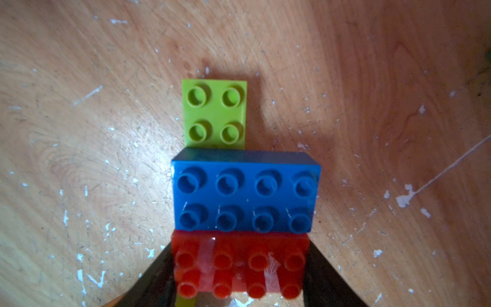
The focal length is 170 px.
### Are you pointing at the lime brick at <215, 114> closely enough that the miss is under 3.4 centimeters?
nope

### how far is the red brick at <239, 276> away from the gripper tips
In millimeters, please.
16 millimeters away.

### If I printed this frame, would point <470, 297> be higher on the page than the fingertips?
Nope.

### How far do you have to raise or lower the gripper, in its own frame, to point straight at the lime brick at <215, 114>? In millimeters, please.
The gripper should go 65 millimeters up.

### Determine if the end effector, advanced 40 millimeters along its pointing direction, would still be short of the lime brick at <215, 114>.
nope

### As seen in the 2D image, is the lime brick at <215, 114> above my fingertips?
Yep.

